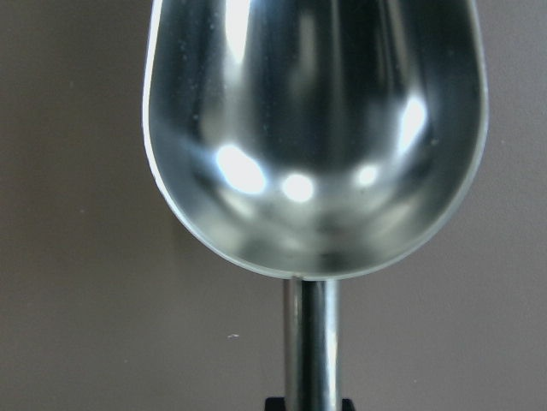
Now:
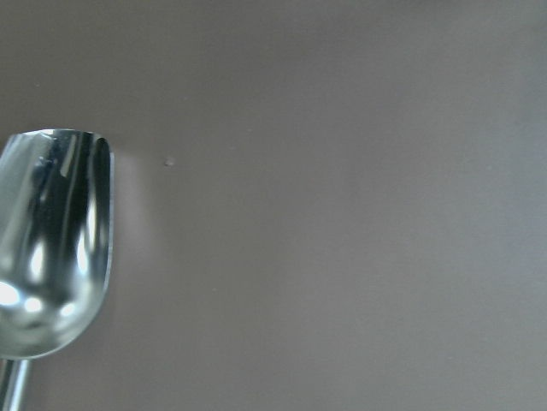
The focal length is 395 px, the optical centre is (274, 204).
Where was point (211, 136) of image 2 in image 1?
out of view
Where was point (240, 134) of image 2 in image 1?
out of view
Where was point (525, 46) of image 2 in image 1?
out of view
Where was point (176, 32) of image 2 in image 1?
out of view
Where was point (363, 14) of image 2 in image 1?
out of view
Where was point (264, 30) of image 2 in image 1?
out of view
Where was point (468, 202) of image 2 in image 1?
out of view
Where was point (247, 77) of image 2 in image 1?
out of view
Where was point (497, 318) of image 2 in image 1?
out of view
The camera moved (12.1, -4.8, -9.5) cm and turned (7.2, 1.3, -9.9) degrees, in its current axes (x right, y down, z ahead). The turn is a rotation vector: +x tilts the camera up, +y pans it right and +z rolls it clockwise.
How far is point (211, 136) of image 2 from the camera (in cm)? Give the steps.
Same point in image 1: out of view, so can't triangulate
Depth by eye ≈ 27.0 cm
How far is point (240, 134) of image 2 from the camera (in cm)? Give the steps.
Same point in image 1: out of view, so can't triangulate
Depth by eye ≈ 26.9 cm
